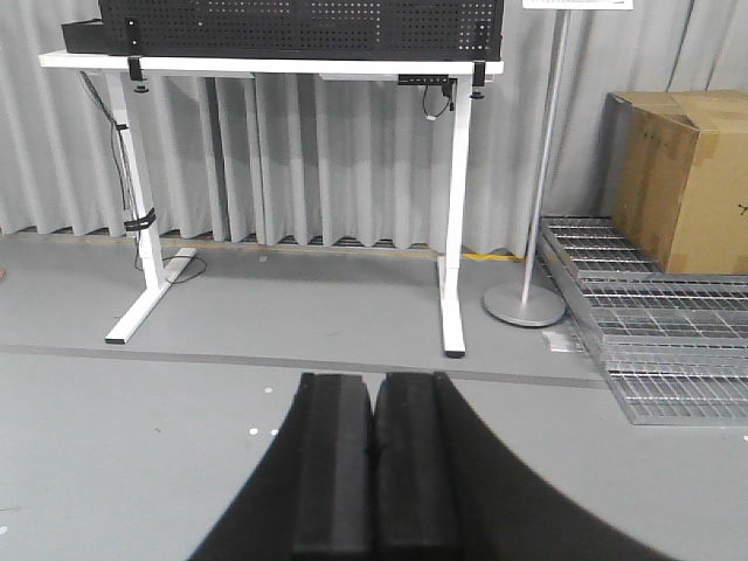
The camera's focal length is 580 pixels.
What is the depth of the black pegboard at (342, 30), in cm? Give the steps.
True span ~ 98.2 cm
Edge pixels: (106, 30), (500, 30)
Apparent span = 500 - 106 = 394 px
Distance = focal length * true span / apparent span = 580 * 98.2 / 394 = 144.6 cm
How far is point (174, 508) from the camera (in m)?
1.238
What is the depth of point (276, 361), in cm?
172.6
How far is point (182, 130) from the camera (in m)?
2.292
